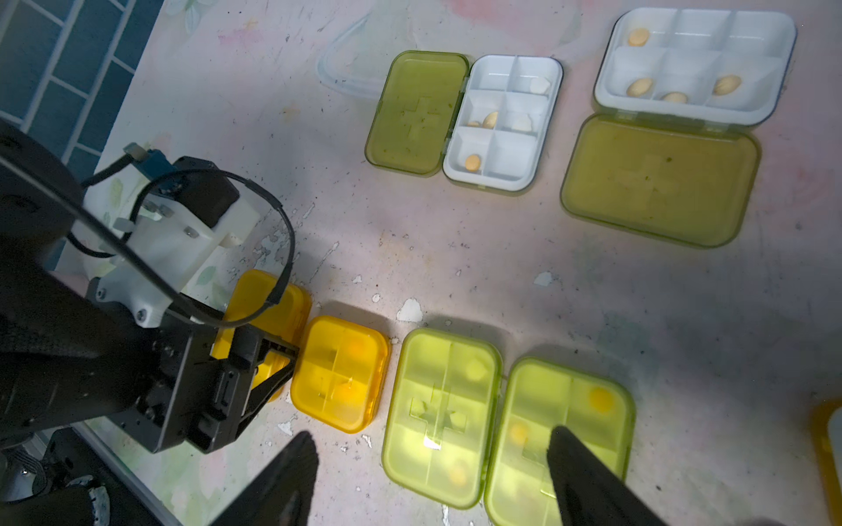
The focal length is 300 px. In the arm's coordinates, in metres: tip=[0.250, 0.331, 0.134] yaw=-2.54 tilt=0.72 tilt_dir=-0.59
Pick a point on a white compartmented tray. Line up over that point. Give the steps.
White compartmented tray: at (501, 121)
Spot straight below the gripper: (474, 386)
Error right in the picture ~ 0.023 m
Error up in the picture ~ 0.176 m
Picture right, in the arm's axes = (cos(yaw), sin(yaw)) = (cos(-2.54), sin(-2.54)) = (-0.824, -0.566)
Picture up, in the arm's axes = (-sin(yaw), cos(yaw)) = (0.566, -0.824)
Move = error right * picture right + error up * picture up = 0.023 * (-0.824, -0.566) + 0.176 * (0.566, -0.824) = (0.081, -0.158) m
Target = tip + move = (0.250, 0.331) + (0.081, -0.158) = (0.331, 0.173) m
Length of the move = sqrt(0.081**2 + (-0.158)**2) = 0.178 m
Already lined up (within 0.02 m)? 0.178 >= 0.02, so no
